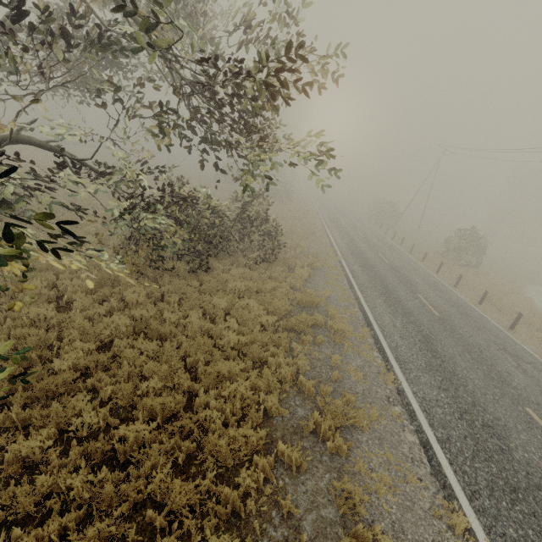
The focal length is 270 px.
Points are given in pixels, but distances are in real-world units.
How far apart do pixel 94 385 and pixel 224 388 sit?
2.75 m

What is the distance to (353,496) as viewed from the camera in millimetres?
4324

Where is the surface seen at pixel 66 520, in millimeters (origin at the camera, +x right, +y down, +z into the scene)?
(-2748, 3351, 3641)

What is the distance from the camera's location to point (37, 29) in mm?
4215

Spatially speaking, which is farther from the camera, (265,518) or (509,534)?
(509,534)

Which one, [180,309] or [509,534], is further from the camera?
[180,309]

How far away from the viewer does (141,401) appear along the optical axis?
18.0ft

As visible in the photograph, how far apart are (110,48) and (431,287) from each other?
17884 millimetres

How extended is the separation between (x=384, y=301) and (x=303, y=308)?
4476 millimetres

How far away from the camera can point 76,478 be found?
158 inches

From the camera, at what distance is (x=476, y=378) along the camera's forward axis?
857 cm

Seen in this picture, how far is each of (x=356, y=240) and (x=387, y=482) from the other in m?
20.7

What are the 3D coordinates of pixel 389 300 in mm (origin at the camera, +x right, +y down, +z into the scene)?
(5739, 1409, 13070)

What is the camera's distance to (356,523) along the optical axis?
14.5 ft

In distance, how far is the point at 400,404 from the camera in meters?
7.13

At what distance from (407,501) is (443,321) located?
9.07 meters

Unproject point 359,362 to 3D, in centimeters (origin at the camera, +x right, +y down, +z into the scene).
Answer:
(275, 283, 843)

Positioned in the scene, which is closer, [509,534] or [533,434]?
[509,534]

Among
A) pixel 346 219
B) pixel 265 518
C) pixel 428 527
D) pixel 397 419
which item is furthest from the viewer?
pixel 346 219

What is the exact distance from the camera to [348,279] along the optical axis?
1479cm

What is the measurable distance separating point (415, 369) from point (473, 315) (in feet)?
26.7

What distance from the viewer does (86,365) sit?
567 cm

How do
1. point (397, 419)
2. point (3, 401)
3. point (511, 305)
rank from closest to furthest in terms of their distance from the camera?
point (3, 401)
point (397, 419)
point (511, 305)
